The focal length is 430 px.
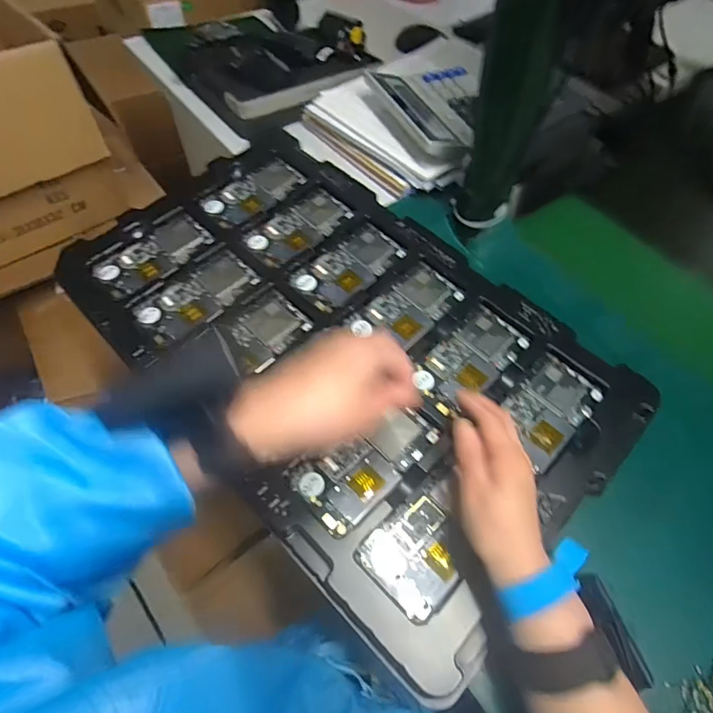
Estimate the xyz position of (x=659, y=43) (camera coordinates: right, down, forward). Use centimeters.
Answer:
(52.9, -54.4, 76.3)

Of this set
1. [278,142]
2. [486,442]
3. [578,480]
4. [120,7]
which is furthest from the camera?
[120,7]

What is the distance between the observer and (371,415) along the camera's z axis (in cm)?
26.9

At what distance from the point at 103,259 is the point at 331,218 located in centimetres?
25.8

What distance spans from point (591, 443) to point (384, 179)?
39.8 centimetres

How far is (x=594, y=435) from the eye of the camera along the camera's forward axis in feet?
1.261

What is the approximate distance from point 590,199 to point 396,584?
729 millimetres

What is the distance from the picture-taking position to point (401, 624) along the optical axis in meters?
0.307

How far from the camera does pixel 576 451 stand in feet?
1.220

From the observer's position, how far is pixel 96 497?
218 millimetres

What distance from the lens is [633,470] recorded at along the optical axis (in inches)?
18.43

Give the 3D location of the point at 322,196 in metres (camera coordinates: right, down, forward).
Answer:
(-0.039, -0.192, 0.534)

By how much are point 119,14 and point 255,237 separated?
3.984 ft

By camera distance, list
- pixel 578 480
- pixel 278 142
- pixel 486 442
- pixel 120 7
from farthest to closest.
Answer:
pixel 120 7, pixel 278 142, pixel 578 480, pixel 486 442

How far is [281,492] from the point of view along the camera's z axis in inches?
13.99

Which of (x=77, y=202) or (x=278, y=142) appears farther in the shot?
(x=77, y=202)

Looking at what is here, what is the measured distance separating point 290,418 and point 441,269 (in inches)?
11.71

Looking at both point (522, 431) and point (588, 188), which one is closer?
point (522, 431)

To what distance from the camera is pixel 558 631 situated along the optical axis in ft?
0.822

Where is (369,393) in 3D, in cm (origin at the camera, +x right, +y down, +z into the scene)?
(0.8, 2.3, 26.9)

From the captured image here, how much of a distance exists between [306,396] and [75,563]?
0.486 ft

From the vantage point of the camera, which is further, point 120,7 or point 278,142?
point 120,7

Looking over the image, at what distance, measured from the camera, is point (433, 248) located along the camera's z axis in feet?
1.616
